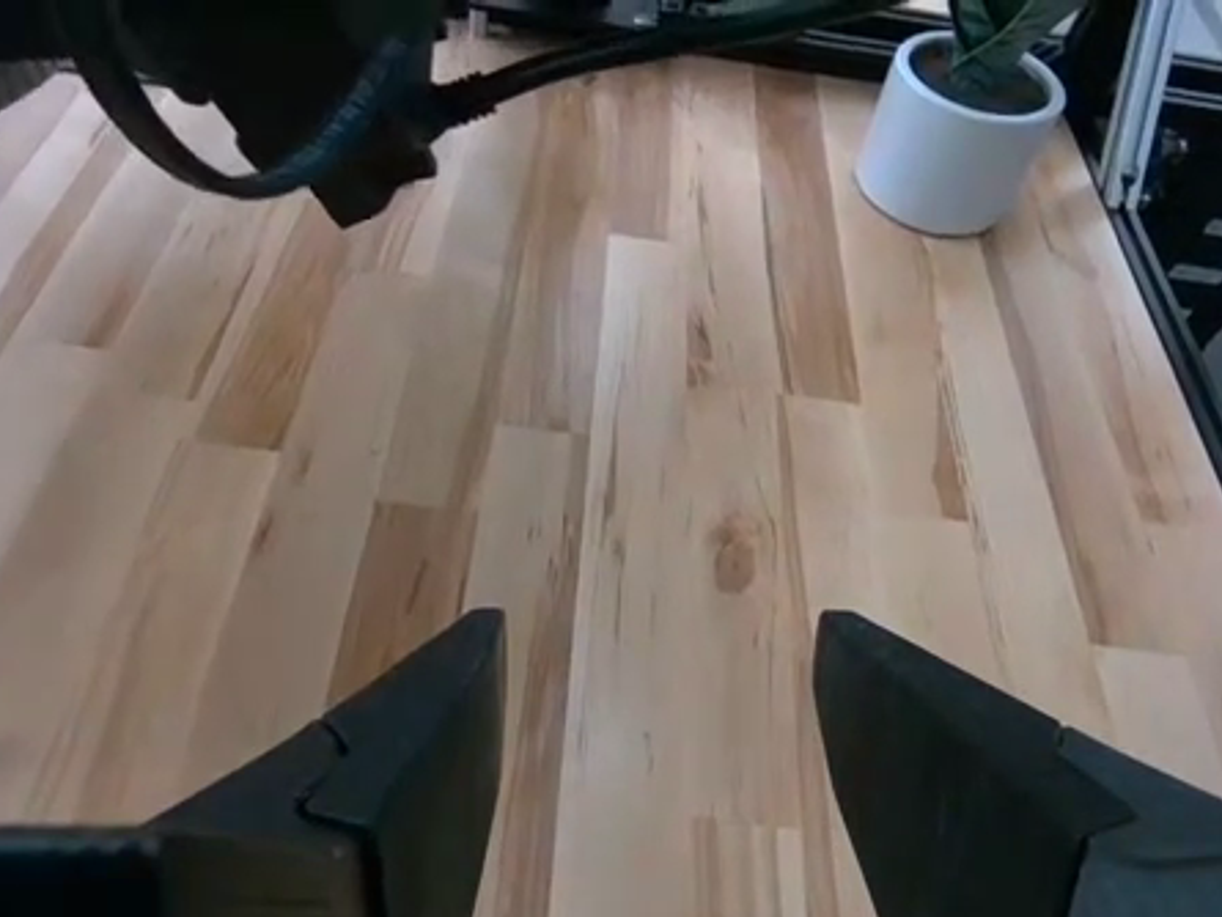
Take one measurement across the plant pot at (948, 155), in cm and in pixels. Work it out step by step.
Physical span ≈ 9.1 cm
Opposite edges: (876, 107), (1031, 163)
Span in the image = √((1031 − 876)² + (163 − 107)²) = 165 px
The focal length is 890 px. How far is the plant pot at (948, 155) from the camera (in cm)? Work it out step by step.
Depth = focal length × physical span / span in the image = 890 × 9.1 / 165 = 49.1 cm
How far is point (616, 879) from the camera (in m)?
0.301
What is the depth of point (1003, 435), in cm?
44.1
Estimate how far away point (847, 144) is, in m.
0.572
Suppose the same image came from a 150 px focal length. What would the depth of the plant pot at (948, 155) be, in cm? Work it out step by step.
Depth = focal length × physical span / span in the image = 150 × 9.1 / 165 = 8.3 cm
